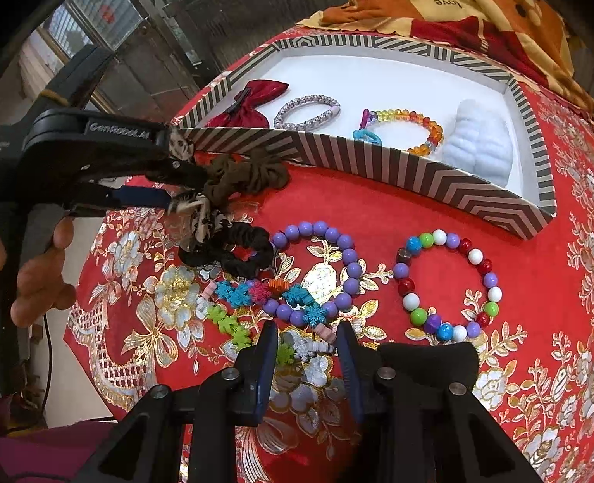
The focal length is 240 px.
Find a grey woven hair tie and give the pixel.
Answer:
(306, 112)

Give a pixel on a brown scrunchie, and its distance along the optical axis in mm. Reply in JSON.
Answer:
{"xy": [246, 173], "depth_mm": 167}

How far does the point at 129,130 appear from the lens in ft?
0.295

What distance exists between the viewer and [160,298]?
168 millimetres

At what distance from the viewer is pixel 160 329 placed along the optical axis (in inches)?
6.16

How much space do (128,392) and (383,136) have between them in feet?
1.017

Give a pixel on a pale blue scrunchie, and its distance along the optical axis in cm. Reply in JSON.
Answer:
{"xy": [478, 147], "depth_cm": 11.0}

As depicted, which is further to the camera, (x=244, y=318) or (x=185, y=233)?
(x=185, y=233)

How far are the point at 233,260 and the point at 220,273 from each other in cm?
1.9

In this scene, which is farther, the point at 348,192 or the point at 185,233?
the point at 185,233

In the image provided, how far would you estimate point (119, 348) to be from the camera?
162 mm

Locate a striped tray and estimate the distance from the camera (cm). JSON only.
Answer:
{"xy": [339, 147], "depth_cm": 14.2}

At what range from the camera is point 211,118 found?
242 mm

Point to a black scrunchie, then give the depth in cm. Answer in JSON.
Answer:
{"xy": [230, 252], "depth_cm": 15.9}

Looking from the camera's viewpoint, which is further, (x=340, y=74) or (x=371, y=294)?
(x=340, y=74)

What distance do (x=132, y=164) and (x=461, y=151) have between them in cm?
19.7

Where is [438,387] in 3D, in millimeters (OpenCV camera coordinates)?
(60, 59, 73)

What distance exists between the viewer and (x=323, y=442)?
3.88 inches

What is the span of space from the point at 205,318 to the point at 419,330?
0.136 m

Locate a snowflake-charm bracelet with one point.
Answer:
[261, 302]

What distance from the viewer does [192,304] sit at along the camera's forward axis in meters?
0.157

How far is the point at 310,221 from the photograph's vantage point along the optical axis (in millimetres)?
158

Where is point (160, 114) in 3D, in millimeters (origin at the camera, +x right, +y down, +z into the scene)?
(-1017, -981, 1396)
